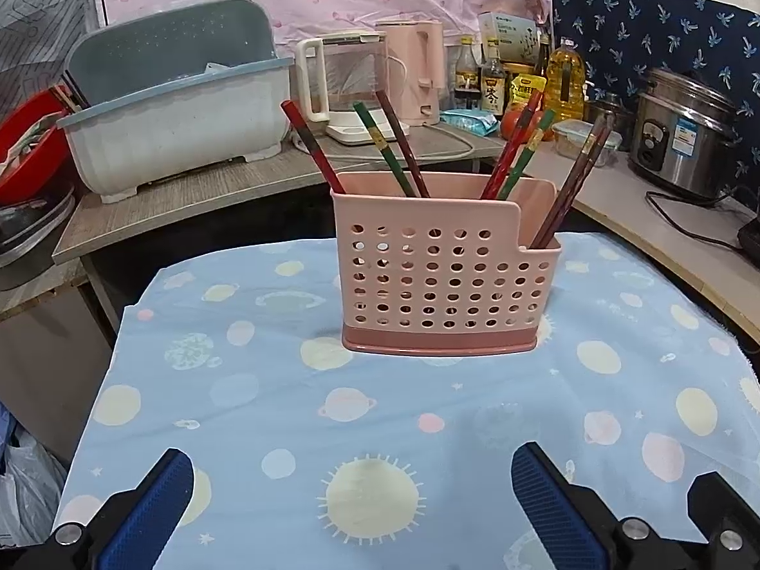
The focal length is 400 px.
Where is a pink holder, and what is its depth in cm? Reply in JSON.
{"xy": [439, 275], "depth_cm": 29.7}
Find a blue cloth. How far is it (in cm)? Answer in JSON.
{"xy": [353, 558], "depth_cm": 21.6}
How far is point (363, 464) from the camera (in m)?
0.267
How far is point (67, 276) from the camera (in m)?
0.545
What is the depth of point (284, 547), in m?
0.222
